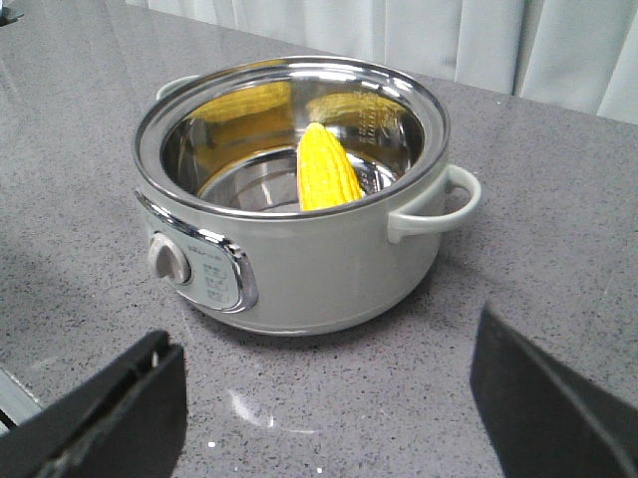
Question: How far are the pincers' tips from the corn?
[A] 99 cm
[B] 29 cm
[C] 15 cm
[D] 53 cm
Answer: B

